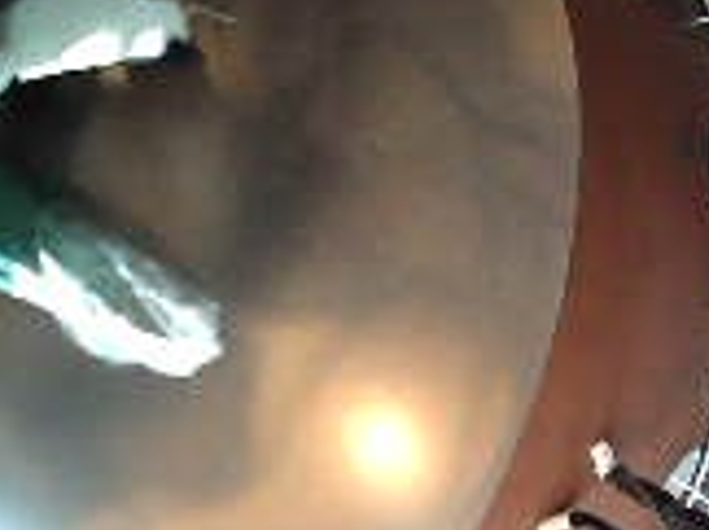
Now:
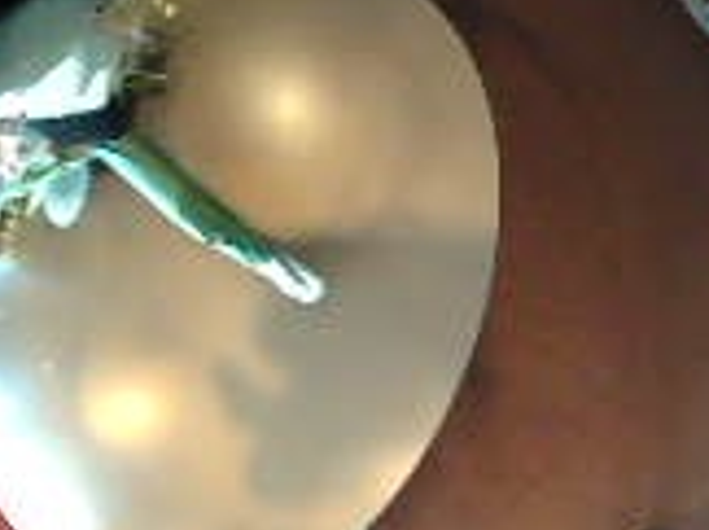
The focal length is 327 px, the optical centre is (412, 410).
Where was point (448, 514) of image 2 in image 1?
hidden
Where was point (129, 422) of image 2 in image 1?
out of view
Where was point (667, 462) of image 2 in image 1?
[605, 373]
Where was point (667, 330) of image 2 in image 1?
[599, 240]
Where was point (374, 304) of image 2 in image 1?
[293, 360]
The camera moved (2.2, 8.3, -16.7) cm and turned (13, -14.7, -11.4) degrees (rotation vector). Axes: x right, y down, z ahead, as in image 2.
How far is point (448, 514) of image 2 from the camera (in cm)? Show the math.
Match in image 1: hidden, so can't triangulate
Depth by eye ≈ 118.5 cm
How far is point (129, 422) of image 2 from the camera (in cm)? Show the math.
Match in image 1: out of view, so can't triangulate
Depth by eye ≈ 25.4 cm
